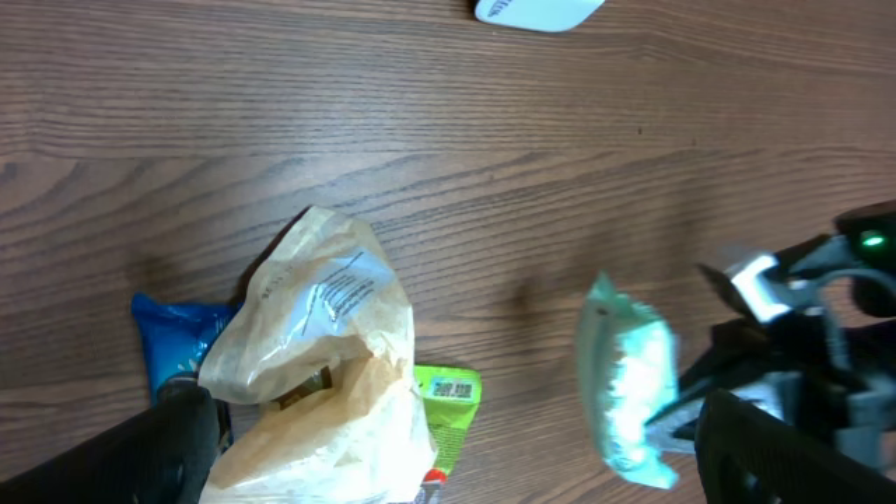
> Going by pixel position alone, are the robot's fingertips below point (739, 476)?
No
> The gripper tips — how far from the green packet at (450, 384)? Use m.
~0.246 m
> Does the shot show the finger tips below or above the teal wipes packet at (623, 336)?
Below
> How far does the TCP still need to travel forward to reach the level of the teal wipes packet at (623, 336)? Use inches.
~5.6 in
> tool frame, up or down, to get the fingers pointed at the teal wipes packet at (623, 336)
Down
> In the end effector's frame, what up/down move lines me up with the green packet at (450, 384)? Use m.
0.160 m down
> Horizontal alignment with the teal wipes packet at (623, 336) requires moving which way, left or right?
Right
